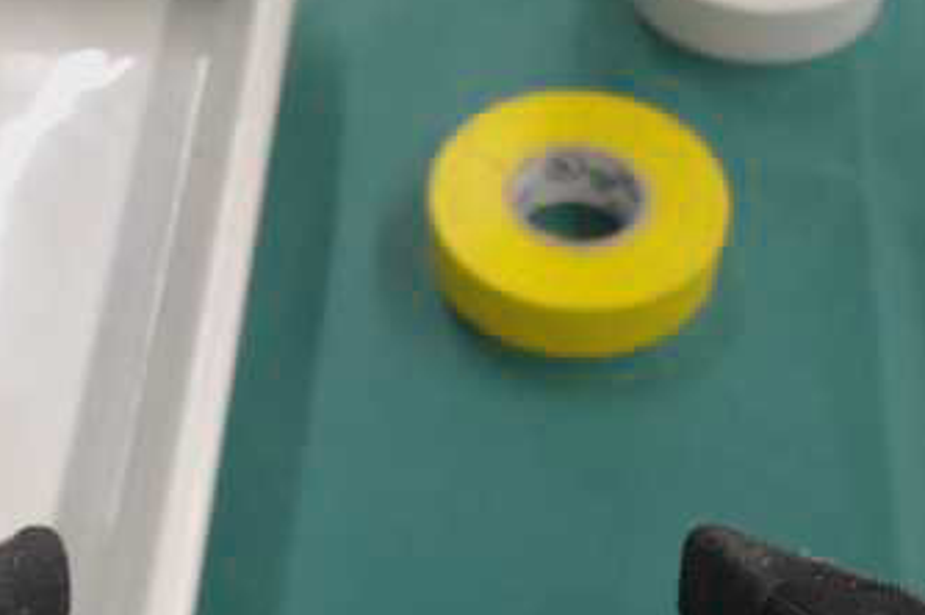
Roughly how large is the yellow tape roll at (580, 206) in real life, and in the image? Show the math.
Actual span ≈ 7.2 cm
Opposite edges: (433, 224), (726, 224)
Span in the image = 726 - 433 = 293 px
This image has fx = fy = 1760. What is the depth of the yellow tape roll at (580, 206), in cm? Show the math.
Depth = focal length * actual span / span in the image = 1760 * 7.2 / 293 = 43.2 cm
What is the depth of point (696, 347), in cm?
43.7
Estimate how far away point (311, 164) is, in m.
0.474
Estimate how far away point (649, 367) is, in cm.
43.4
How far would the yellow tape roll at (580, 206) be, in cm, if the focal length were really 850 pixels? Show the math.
Depth = focal length * actual span / span in the image = 850 * 7.2 / 293 = 20.9 cm
